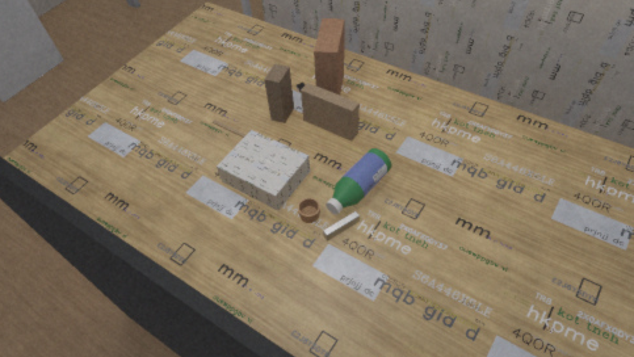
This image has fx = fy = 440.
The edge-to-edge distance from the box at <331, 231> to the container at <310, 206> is 3.5 cm.
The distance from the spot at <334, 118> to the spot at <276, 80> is 14.4 cm.
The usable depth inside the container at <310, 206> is 2.1 cm.
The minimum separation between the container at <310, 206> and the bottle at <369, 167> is 1.1 cm.
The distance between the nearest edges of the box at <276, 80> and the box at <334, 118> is 3.6 cm.
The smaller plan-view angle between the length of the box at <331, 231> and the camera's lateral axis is 34 deg.
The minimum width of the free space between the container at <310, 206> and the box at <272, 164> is 3.7 cm.
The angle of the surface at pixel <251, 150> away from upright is 90 deg.
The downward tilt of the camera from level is 51 deg.
